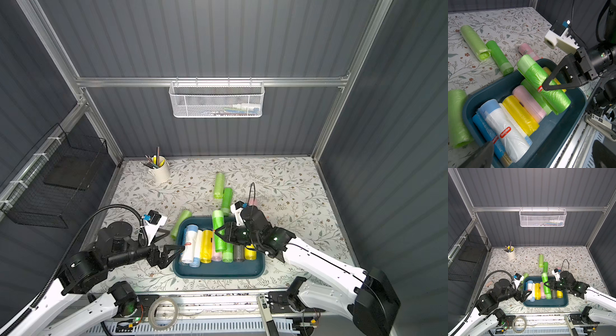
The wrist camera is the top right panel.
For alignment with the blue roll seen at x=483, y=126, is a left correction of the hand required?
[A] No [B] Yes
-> [B] Yes
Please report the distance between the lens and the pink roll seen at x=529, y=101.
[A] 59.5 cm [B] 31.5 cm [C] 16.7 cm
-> [B] 31.5 cm
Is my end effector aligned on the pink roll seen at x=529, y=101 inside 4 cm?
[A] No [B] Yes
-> [A] No
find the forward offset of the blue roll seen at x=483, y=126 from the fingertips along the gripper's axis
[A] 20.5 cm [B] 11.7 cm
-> [B] 11.7 cm
